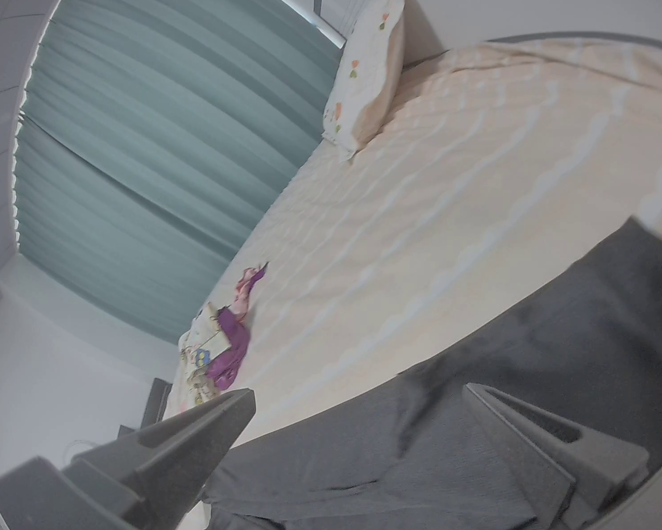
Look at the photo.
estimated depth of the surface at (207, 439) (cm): 5.7
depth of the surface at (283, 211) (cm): 85.6
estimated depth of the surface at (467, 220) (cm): 17.8
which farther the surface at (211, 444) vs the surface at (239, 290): surface at (239, 290)
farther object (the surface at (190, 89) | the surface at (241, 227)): surface at (241, 227)
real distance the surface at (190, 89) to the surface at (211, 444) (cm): 174.4
